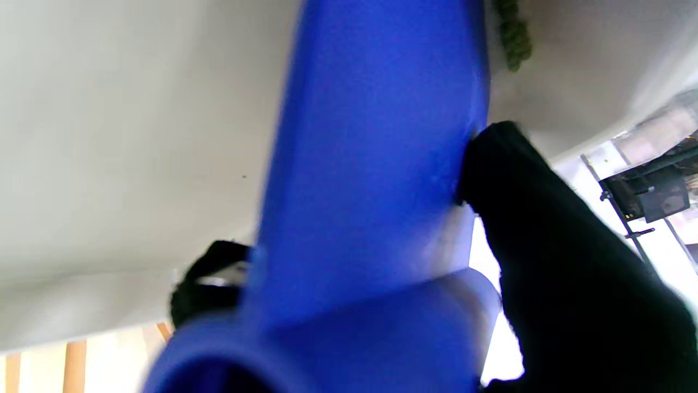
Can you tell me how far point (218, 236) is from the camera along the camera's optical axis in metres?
0.20

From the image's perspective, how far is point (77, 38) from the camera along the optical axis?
0.06 metres

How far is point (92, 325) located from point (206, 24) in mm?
226

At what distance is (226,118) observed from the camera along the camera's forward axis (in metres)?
0.10

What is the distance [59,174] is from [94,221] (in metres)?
0.04

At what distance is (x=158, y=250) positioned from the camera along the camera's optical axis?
0.20m

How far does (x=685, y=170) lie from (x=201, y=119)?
162.56 inches

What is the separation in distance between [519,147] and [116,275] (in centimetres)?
25.4

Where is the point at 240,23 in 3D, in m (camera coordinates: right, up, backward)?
(-0.024, 0.041, -0.070)

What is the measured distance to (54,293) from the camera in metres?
0.18

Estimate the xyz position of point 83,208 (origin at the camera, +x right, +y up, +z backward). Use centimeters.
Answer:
(-10.8, -0.4, -12.3)

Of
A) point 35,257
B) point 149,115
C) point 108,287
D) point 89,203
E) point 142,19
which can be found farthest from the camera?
point 108,287

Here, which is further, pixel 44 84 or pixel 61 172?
pixel 61 172

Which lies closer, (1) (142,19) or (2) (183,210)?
(1) (142,19)

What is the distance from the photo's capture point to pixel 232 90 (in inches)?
3.48

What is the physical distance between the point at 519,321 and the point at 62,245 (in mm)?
195

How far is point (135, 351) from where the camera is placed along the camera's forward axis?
379 mm

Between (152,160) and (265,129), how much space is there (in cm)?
4.2

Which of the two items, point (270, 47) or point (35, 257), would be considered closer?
point (270, 47)

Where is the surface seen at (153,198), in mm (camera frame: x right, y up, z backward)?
(-84, 0, -132)

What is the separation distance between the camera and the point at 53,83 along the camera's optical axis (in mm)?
69

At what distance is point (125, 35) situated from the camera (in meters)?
0.07

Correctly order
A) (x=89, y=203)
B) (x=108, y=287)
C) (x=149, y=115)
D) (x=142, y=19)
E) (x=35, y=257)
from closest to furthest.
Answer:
(x=142, y=19), (x=149, y=115), (x=89, y=203), (x=35, y=257), (x=108, y=287)
